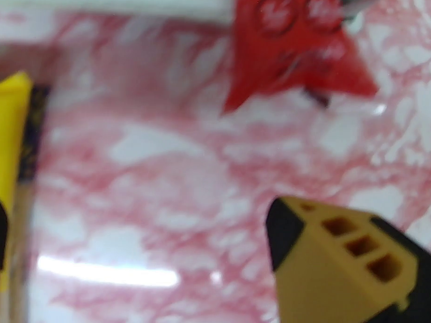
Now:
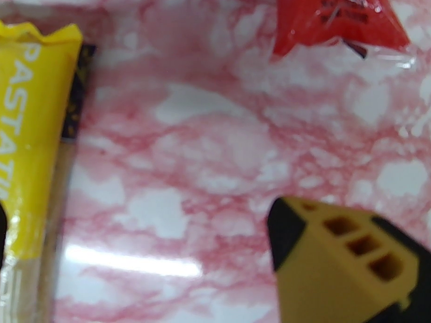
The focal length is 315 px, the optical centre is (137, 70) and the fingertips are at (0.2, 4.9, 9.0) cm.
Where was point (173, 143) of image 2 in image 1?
[130, 182]
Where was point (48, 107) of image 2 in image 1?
[1, 156]
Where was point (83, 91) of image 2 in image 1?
[38, 132]
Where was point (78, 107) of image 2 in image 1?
[35, 149]
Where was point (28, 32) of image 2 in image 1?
out of view
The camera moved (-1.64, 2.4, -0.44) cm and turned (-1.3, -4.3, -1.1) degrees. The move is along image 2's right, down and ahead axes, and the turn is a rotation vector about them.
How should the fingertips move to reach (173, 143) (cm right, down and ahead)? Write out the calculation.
Same point in image 1: (130, 182)
Lens distortion: too large to triangulate
Estimated depth: about 22.3 cm
Right of the camera = (x - centre x) * depth / focal length = (173 - 137) * 22.3 / 315 = 2.5 cm
Down from the camera = (y - centre y) * depth / focal length = (143 - 70) * 22.3 / 315 = 5.2 cm
From the fingertips = (right, down, depth) - fingertips = (2.5, 5.2, 22.3) - (0.2, 4.9, 9.0) = (2.3, 0.3, 13.3) cm
Between the fingers? no
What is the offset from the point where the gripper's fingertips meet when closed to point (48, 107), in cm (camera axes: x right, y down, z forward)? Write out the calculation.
Same point in image 1: (1, 156)
Lens distortion: too large to triangulate
Estimated depth: about 18.2 cm
Right of the camera: about -5.3 cm
Down from the camera: about 2.3 cm
From the fingertips = (right, down, depth) - fingertips = (-5.3, 2.3, 18.2) - (0.2, 4.9, 9.0) = (-5.5, -2.6, 9.2) cm
Between the fingers? no
